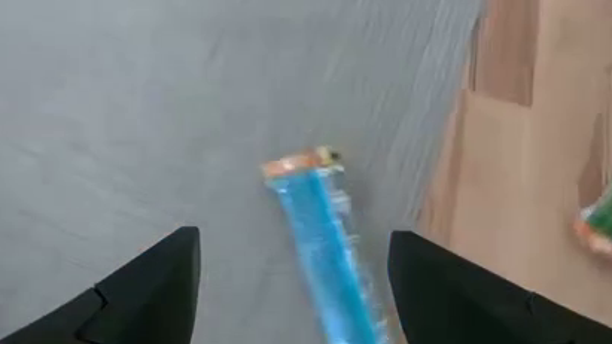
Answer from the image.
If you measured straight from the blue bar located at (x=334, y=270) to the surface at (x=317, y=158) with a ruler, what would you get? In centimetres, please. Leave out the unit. 6.4
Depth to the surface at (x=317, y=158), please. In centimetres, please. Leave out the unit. 27.0
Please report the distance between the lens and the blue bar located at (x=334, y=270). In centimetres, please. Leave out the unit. 23.8
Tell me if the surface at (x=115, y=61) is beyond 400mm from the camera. No.
